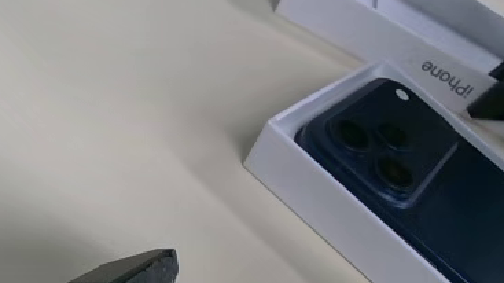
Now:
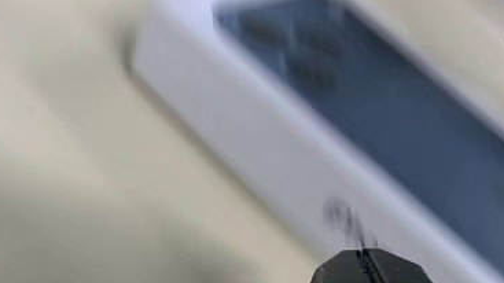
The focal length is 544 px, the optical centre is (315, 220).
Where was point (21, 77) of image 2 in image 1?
[173, 168]
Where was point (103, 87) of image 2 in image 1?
[240, 174]
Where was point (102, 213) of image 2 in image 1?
out of view
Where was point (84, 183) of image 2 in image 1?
[233, 268]
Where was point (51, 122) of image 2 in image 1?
[201, 210]
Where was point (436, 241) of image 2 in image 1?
out of view
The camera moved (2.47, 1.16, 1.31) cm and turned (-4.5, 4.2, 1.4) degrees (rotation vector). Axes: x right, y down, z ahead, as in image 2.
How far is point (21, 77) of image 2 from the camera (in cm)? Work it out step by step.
Match in image 1: (173, 168)
Lens distortion: too large to triangulate
Depth ≈ 14.5 cm
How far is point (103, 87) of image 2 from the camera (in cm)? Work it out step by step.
Match in image 1: (240, 174)
Lens distortion: small
Without the rotation = (240, 174) rotated by (4.5, -4.2, -1.4) degrees = (196, 132)
Disparity in x = 196 - 103 = 93 px
Pixels from centre = 196 - 315 = -119 px
Depth = (focal length · move right - pixels from centre · move ahead) / disparity = (544 · 2.47 - (-119) · 1.31) / 93 = (1343.68 - (-155.89)) / 93 = 1499.57 / 93 = 16.1 cm
